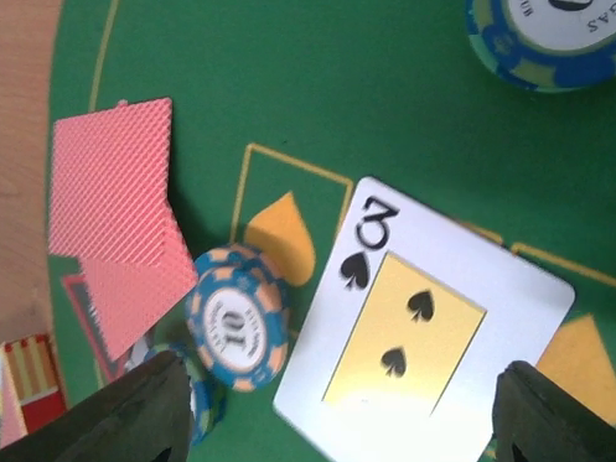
pixel x=238, y=257 camera range ... 6.2in
camera-to-pixel x=303, y=424 distance ... 6.4in
farther one between pixel x=348, y=260 and pixel x=505, y=94 ... pixel x=348, y=260
pixel x=185, y=139 depth from viewpoint ... 7.2in
measured depth of pixel x=601, y=255 ... 4.1in
range to pixel x=341, y=346 ... 5.9in
direct distance pixel x=185, y=139–pixel x=601, y=255 ... 5.6in
